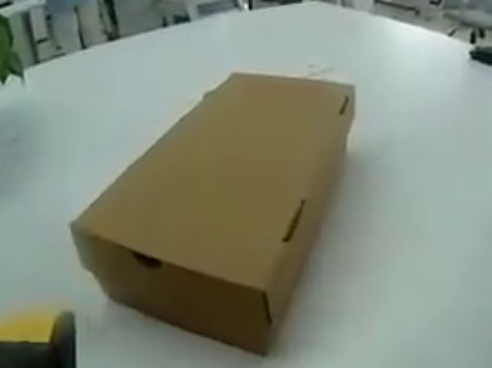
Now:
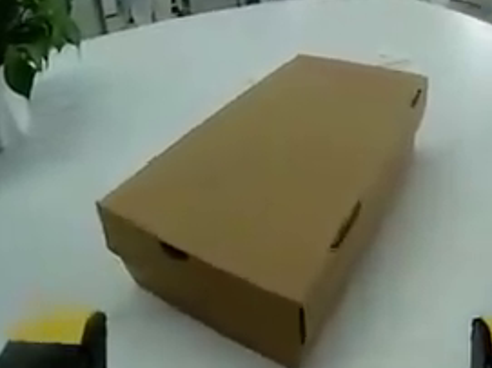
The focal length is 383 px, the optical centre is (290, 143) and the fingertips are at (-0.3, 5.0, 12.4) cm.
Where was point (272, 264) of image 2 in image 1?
[233, 261]
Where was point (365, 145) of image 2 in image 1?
[303, 152]
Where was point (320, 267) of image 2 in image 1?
[276, 258]
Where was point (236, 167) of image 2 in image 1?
[190, 183]
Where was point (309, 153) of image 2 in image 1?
[253, 164]
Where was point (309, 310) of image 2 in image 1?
[272, 296]
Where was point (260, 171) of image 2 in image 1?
[211, 184]
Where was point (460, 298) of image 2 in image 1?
[406, 278]
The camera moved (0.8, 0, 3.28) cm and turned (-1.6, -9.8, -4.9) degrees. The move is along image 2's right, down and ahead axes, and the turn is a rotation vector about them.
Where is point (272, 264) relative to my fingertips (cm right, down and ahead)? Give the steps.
In image 1: (233, 261)
Lens distortion: too large to triangulate
Estimated depth ~ 19.1 cm
Right of the camera ~ -0.9 cm
Down from the camera ~ 6.2 cm
From the fingertips = (right, down, depth) - fingertips = (-0.9, 6.2, 19.1) - (-0.3, 5.0, 12.4) = (-0.6, 1.2, 6.7) cm
If I closed now, would that point be between the fingertips? no
